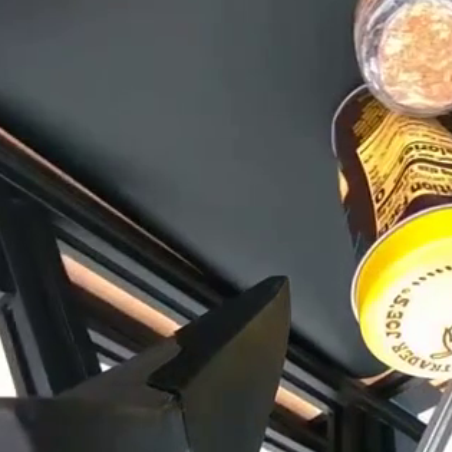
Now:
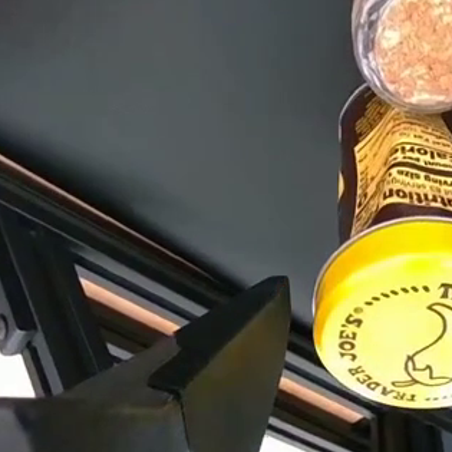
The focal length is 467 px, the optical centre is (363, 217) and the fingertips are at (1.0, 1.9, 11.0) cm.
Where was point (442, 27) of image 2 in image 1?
[438, 42]
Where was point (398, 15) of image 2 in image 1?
[402, 26]
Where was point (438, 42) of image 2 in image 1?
[433, 54]
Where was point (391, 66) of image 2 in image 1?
[390, 71]
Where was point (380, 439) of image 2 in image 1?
[337, 437]
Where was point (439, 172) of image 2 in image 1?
out of view
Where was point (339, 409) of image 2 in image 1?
[298, 404]
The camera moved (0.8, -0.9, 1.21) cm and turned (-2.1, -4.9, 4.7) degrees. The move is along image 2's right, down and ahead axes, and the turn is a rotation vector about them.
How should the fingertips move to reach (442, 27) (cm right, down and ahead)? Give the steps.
Match in image 1: (438, 42)
Lens distortion: small
Without the rotation = (438, 42) rotated by (2.1, 4.9, -4.7) degrees = (465, 12)
Parallax in x = 465 − 442 = 23 px
Pixels from centre = 465 − 363 = 102 px
Depth = (focal length × move right − pixels from centre × move ahead) ÷ parallax = (467 × 0.8 − 102 × 1.21) ÷ 23 = (373.6 − 123.42) ÷ 23 = 250.18 ÷ 23 = 10.9 cm
Right of the camera = (x − centre x) × depth ÷ focal length = (442 − 363) × 10.9 ÷ 467 = 1.8 cm
Down from the camera = (y − centre y) × depth ÷ focal length = (27 − 217) × 10.9 ÷ 467 = -4.4 cm
From the fingertips = (right, down, depth) − fingertips = (1.8, -4.4, 10.9) − (1.0, 1.9, 11.0) = (0.8, -6.3, -0.1) cm
Between the fingers? no
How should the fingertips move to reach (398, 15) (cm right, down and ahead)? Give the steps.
Match in image 1: (402, 26)
Lens distortion: small
Without the rotation = (402, 26) rotated by (2.1, 4.9, -4.7) degrees = (427, -1)
Parallax in x = 427 − 398 = 29 px
Pixels from centre = 427 − 363 = 64 px
Depth = (focal length × move right − pixels from centre × move ahead) ÷ parallax = (467 × 0.8 − 64 × 1.21) ÷ 29 = (373.6 − 77.44) ÷ 29 = 296.16 ÷ 29 = 10.2 cm
Right of the camera = (x − centre x) × depth ÷ focal length = (398 − 363) × 10.2 ÷ 467 = 0.8 cm
Down from the camera = (y − centre y) × depth ÷ focal length = (15 − 217) × 10.2 ÷ 467 = -4.4 cm
From the fingertips = (right, down, depth) − fingertips = (0.8, -4.4, 10.2) − (1.0, 1.9, 11.0) = (-0.2, -6.3, -0.8) cm
Between the fingers? no
